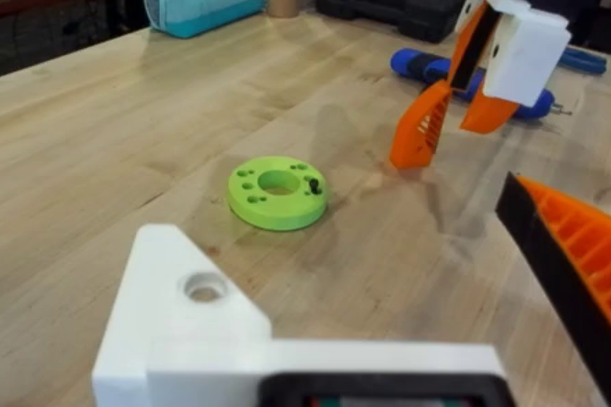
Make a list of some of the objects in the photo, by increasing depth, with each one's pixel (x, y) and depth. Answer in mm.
- green plastic ring: [267, 193]; 429 mm
- blue electric screwdriver: [412, 63]; 671 mm

